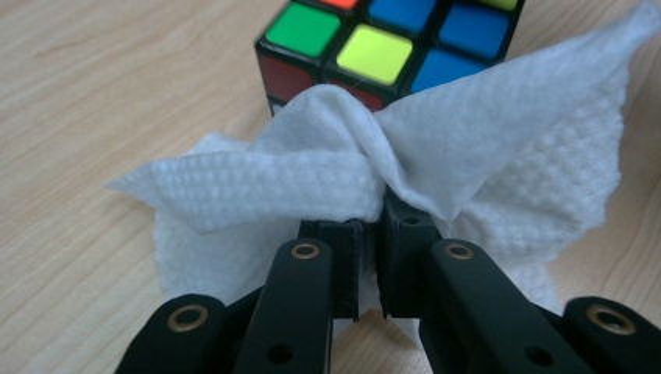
Q: Point to the bunched white wipe.
A: [468, 156]
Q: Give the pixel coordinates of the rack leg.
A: Not in the image
Q: The cube located at [374, 53] is how far from the camera in cm? Spell it out.
A: Nine centimetres
